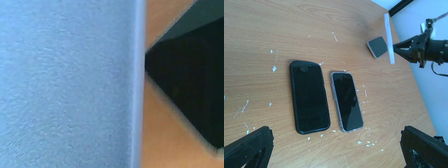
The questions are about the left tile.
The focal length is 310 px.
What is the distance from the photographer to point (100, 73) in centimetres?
11.9

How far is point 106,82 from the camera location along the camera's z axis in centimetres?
11.9

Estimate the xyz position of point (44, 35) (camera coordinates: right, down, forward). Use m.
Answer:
(-0.025, -0.018, 0.120)

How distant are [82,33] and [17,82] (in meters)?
0.03

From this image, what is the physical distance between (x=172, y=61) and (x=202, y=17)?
28 millimetres

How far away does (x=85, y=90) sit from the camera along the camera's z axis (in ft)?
0.39

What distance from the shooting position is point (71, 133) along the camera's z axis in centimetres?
11.8

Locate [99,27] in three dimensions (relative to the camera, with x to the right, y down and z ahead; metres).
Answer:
(-0.004, -0.021, 0.119)

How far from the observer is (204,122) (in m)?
0.16

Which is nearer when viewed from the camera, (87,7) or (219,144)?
(87,7)

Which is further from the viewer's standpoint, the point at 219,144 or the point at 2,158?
the point at 219,144

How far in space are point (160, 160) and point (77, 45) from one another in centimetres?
8.9

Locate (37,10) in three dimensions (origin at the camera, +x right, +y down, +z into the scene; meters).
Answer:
(-0.028, -0.027, 0.121)

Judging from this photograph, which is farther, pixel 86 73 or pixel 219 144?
pixel 219 144

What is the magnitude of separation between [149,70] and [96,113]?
6.7 centimetres

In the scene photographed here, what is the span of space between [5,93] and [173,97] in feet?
0.29

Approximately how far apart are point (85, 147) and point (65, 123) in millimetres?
12

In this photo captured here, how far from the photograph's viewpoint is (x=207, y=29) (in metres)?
0.16

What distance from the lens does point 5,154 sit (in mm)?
119

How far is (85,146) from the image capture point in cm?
11.8

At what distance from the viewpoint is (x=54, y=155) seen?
0.12 m
